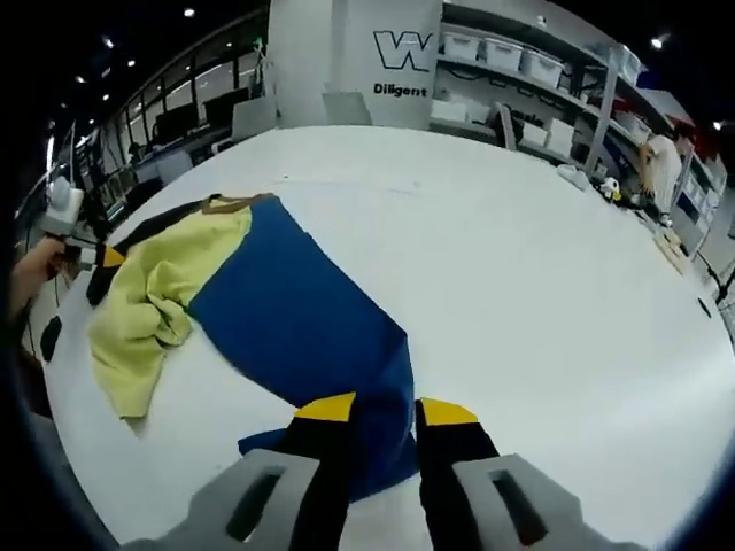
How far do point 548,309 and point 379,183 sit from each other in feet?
0.984

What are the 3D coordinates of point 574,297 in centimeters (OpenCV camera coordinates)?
(21.6, 1.2, 20.7)

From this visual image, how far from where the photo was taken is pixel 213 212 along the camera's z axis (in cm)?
29.1

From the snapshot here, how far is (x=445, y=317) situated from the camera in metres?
0.187

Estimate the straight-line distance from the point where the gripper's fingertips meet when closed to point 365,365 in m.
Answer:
0.031

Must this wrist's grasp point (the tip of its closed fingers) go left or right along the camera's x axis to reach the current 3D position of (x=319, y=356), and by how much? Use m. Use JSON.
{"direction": "left", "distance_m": 0.052}

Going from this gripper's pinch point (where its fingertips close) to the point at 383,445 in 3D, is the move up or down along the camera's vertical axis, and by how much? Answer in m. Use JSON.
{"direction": "down", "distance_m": 0.029}

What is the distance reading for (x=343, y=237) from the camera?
255mm

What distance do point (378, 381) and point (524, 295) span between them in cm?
16.5

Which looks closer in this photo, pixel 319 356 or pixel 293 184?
pixel 319 356

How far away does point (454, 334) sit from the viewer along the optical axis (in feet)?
0.577

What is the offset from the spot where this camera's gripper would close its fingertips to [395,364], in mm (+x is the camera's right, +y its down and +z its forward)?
(-3, -8, 14)

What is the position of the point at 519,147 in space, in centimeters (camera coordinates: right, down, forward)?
(113.2, -114.2, 150.0)

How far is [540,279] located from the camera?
0.223 metres

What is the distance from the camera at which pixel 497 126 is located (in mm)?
1420

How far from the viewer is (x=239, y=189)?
0.358 m

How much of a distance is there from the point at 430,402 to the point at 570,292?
227 mm

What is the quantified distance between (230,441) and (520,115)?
284.3cm

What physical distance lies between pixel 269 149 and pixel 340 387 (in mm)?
684

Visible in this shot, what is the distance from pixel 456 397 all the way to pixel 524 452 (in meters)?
0.065

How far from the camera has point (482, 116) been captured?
1.613 metres

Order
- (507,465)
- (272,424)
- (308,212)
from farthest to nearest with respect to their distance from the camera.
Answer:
(308,212) → (272,424) → (507,465)

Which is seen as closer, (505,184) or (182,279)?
(182,279)

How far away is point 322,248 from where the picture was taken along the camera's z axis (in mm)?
240

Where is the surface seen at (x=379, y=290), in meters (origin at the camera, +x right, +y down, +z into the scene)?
(-0.001, 0.003, 0.204)

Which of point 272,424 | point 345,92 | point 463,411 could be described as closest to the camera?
point 463,411
